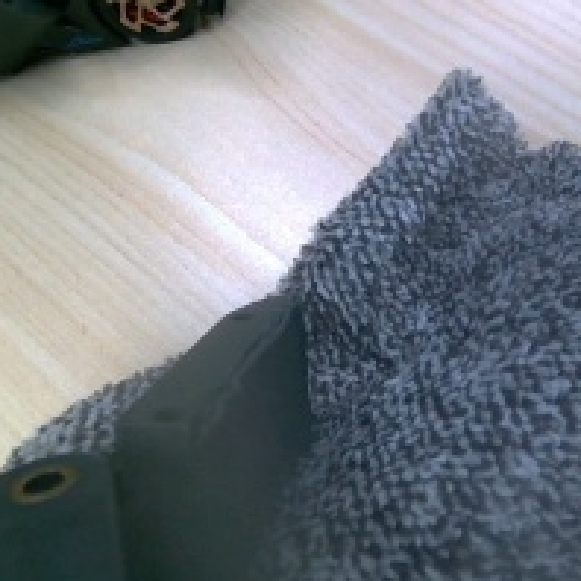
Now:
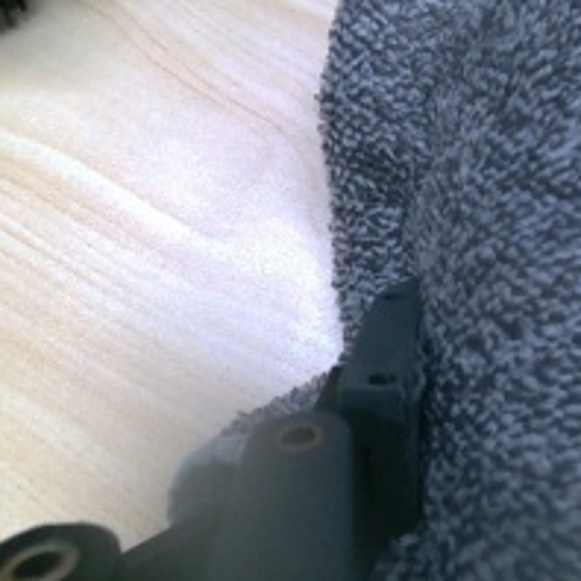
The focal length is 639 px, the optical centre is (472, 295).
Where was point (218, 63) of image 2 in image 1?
[326, 103]
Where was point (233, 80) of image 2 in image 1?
[338, 122]
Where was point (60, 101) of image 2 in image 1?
[173, 121]
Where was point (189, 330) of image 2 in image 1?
hidden
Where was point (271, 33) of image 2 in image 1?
[379, 80]
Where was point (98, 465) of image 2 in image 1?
hidden
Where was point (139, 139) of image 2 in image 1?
[243, 168]
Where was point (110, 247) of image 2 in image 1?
[205, 272]
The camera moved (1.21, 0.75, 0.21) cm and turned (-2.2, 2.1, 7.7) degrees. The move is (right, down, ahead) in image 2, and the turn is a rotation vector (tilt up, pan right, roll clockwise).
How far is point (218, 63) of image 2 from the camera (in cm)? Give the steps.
Same point in image 1: (326, 103)
Lens distortion: small
With the camera's turn undone = (326, 103) rotated by (2.2, -2.1, -7.7) degrees = (273, 97)
Shift in x = 273 - 218 = 55 px
Pixels from centre = 273 - 472 = -199 px
Depth = (focal length * move right - pixels from centre * move ahead) / shift = (639 * 1.21 - (-199) * 0.21) / 55 = (773.19 - (-41.79)) / 55 = 814.98 / 55 = 14.8 cm
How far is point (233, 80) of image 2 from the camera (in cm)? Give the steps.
Same point in image 1: (338, 122)
Lens distortion: small
With the camera's turn undone = (338, 122) rotated by (2.2, -2.1, -7.7) degrees = (288, 115)
Shift in x = 288 - 233 = 55 px
Pixels from centre = 288 - 472 = -184 px
Depth = (focal length * move right - pixels from centre * move ahead) / shift = (639 * 1.21 - (-184) * 0.21) / 55 = (773.19 - (-38.64)) / 55 = 811.83 / 55 = 14.8 cm
